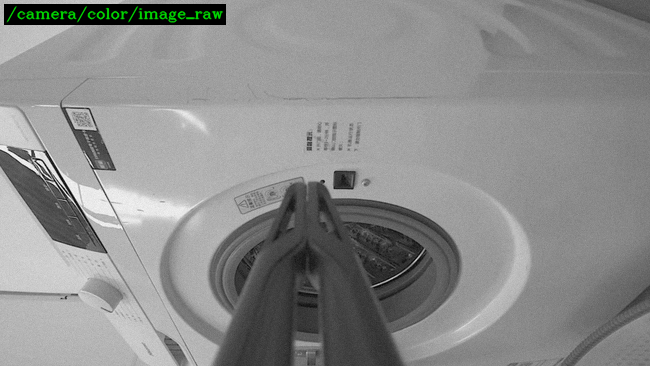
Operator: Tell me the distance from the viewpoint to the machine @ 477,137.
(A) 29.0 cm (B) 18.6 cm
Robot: (A) 29.0 cm
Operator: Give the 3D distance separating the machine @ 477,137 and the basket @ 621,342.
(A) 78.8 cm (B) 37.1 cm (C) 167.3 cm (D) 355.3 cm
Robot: (B) 37.1 cm
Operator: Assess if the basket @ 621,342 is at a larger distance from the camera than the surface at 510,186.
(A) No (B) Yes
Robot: (B) Yes
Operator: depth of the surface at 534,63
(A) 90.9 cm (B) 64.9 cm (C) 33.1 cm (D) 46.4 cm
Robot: (C) 33.1 cm
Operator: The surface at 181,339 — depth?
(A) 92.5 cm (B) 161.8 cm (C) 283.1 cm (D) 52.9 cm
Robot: (D) 52.9 cm
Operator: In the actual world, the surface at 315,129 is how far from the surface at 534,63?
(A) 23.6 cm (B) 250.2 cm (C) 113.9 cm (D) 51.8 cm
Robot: (A) 23.6 cm
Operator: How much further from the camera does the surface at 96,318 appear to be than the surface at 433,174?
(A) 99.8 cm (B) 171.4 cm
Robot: (A) 99.8 cm
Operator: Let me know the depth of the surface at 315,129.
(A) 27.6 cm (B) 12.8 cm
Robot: (A) 27.6 cm
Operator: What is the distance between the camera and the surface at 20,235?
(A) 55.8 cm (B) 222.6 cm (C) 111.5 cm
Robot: (C) 111.5 cm
